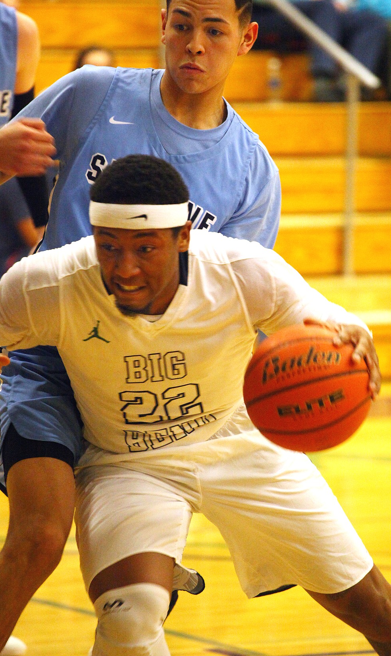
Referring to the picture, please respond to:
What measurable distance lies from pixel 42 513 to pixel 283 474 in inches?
32.8

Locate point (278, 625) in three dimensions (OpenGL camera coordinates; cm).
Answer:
(29, -104, -753)

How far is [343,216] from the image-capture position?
51.1ft

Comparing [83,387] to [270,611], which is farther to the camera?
[270,611]

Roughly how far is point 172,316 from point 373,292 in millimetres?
9981

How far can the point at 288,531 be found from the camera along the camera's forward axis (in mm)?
5417

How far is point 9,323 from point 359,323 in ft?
2.76

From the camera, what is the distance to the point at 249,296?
5.13 m

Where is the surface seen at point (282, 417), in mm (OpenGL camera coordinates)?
(203, -208, -5011)

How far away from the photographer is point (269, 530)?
5.47 meters

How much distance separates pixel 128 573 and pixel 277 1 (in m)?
10.6

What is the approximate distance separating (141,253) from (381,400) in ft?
28.8

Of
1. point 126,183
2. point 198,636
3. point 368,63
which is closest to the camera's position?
point 126,183

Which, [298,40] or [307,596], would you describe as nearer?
[307,596]

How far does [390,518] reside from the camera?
31.7ft

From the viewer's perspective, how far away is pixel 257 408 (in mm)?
5074

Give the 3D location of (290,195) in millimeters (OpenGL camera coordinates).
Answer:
(714, 995, -16127)

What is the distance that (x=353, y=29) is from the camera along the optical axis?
16.9 m

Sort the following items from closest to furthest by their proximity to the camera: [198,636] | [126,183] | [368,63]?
[126,183]
[198,636]
[368,63]

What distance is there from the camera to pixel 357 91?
15.5 meters

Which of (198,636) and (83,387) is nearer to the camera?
(83,387)

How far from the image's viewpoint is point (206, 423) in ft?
18.2

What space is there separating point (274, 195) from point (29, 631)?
7.33 feet
